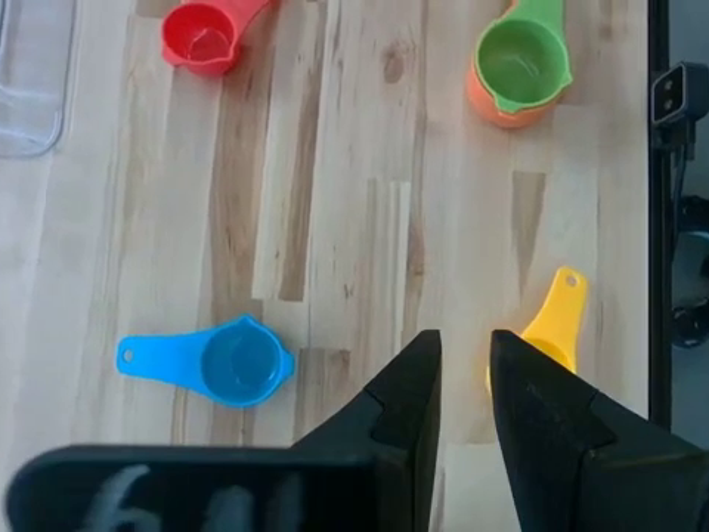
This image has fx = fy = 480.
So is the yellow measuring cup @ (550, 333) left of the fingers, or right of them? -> right
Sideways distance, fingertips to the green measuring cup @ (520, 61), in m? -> 0.075 meters right
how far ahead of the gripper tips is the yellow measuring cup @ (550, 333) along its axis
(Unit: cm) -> approximately 25.5 centimeters
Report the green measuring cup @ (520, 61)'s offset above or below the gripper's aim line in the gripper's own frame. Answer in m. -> 0.086 meters up
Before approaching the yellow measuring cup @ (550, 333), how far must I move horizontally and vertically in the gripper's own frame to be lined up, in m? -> 0.090 meters right and 0.127 meters down
